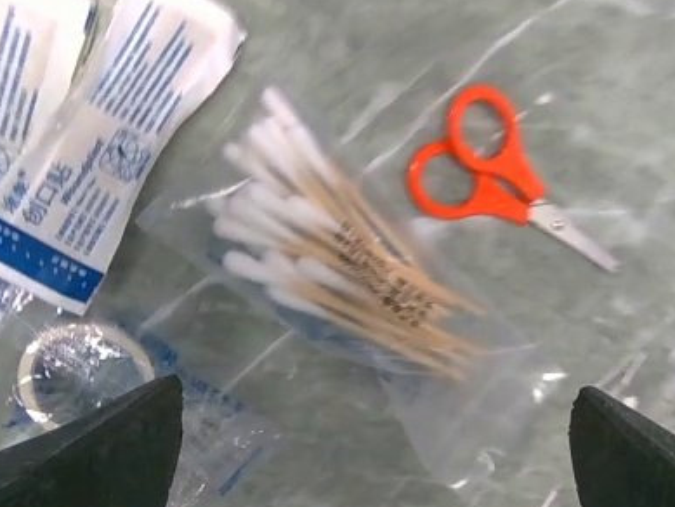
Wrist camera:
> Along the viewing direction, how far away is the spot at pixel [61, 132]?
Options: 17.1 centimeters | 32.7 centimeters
17.1 centimeters
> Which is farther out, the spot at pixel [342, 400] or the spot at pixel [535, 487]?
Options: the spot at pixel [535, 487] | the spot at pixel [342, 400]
the spot at pixel [535, 487]
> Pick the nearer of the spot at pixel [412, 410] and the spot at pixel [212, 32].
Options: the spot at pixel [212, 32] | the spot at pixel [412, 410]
the spot at pixel [212, 32]
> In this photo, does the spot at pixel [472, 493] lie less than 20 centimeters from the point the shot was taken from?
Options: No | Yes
No
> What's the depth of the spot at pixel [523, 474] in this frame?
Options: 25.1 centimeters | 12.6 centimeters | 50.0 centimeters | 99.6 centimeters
25.1 centimeters
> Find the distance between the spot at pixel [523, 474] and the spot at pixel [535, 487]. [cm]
0.9 centimeters.
